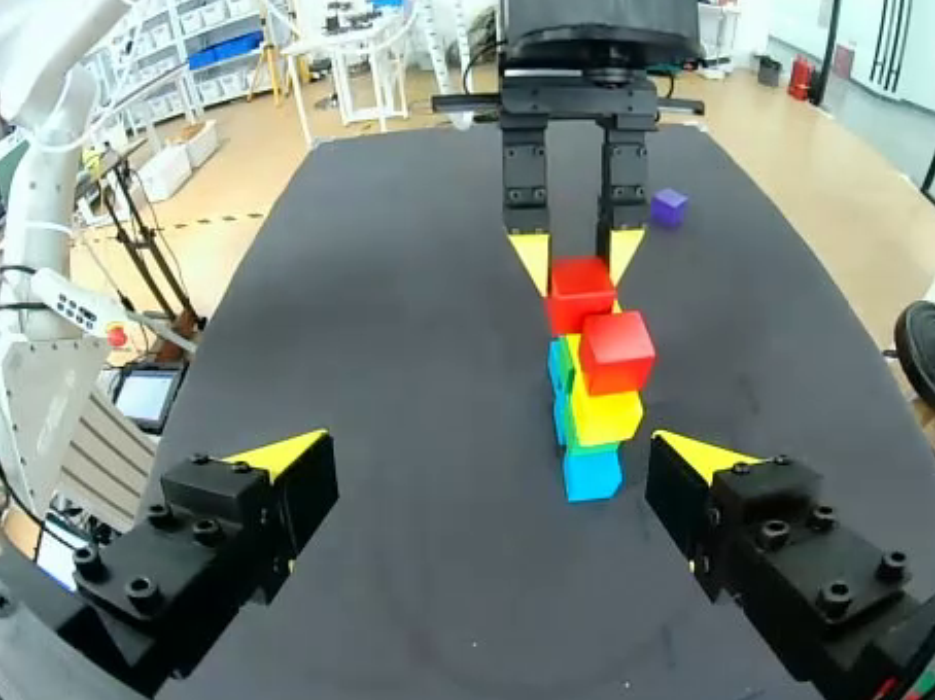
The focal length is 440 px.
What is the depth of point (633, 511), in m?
0.245
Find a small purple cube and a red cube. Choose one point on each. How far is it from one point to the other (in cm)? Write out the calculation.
Small purple cube: at (670, 202), depth ≈ 45.9 cm
Red cube: at (614, 353), depth ≈ 19.8 cm
Offset across the image ≈ 18.1 cm
Depth offset = 45.9 - 19.8 = 26.1 cm
Total distance = sqrt(offset across the image^2 + depth offset^2) = sqrt(18.1^2 + 26.1^2) = 31.8 cm
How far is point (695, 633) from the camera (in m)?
0.178
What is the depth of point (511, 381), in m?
0.327
